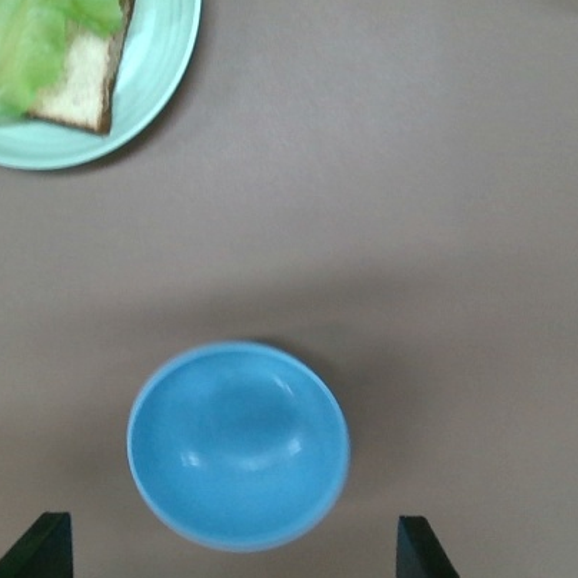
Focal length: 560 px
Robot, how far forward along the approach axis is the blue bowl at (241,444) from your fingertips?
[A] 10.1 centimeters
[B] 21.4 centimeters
[B]
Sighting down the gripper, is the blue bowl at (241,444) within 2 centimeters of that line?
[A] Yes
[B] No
[B]
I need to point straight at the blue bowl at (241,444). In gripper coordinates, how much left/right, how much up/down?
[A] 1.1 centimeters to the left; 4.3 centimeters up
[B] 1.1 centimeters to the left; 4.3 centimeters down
[B]
